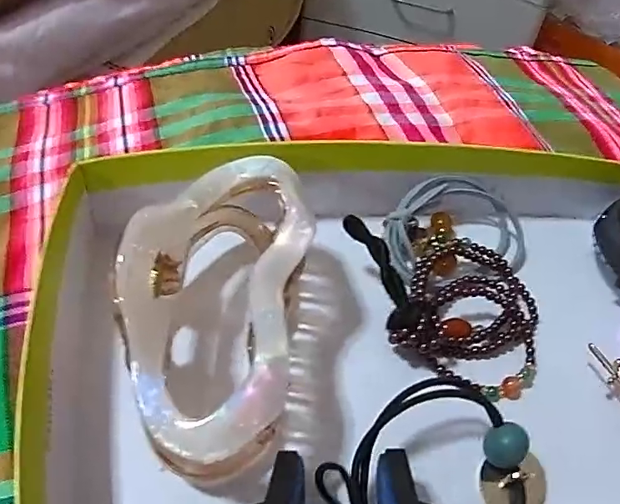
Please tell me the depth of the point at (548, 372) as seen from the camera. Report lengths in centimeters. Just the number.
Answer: 15.7
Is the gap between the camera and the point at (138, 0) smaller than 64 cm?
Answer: yes
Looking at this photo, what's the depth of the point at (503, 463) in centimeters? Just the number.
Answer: 12.1
